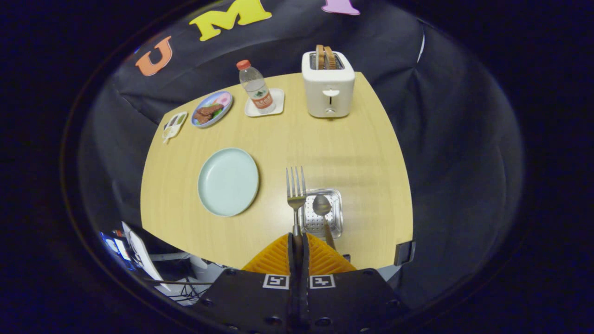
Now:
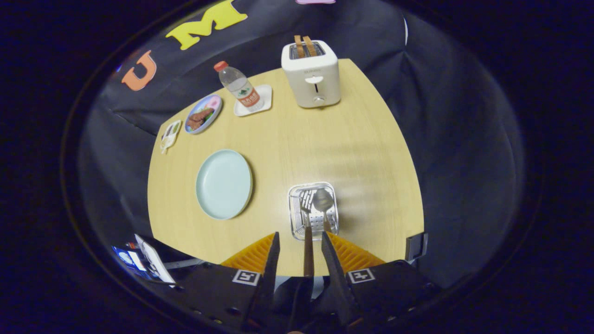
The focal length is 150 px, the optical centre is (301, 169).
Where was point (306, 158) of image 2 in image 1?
[312, 165]
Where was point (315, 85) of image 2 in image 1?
[330, 98]
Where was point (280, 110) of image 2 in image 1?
[290, 116]
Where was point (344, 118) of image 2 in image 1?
[351, 131]
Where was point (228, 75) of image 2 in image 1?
[247, 75]
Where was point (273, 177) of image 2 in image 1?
[278, 180]
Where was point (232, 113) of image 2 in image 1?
[242, 113]
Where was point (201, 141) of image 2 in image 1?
[207, 136]
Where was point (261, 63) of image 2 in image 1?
[276, 66]
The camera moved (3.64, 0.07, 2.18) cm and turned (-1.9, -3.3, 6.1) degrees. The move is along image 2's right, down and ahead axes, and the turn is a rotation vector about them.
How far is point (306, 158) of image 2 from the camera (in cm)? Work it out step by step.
Match in image 1: (312, 165)
Lens distortion: small
Corrected for the turn = (312, 165) rotated by (1.9, 3.3, -6.1) degrees = (320, 158)
Shift in x = 320 - 306 = 14 px
Pixels from centre = 320 - 301 = 19 px
Depth = (focal length * move right - pixels from centre * move ahead) / shift = (150 * 3.64 - 19 * 2.18) / 14 = (546 - 41.42) / 14 = 504.58 / 14 = 36.0 cm
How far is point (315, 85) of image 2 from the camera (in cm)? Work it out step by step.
Match in image 1: (330, 98)
Lens distortion: too large to triangulate
Estimated depth ~ 29.0 cm
